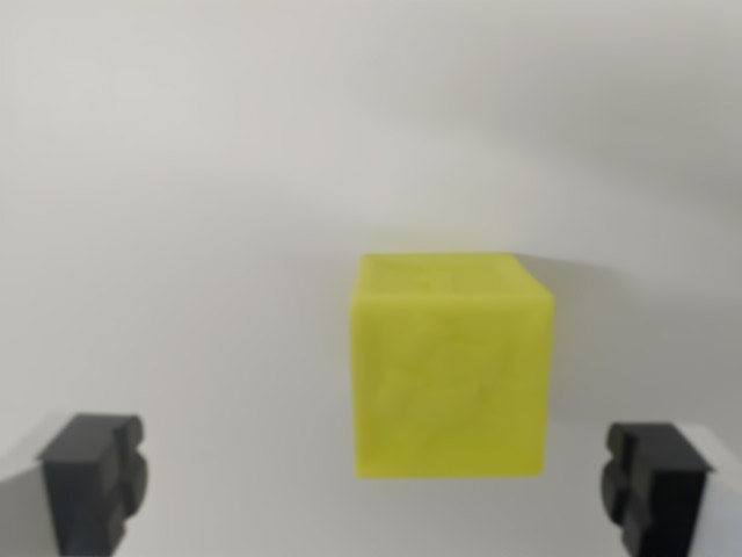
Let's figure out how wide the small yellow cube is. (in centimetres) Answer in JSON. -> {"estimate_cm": 5.4}
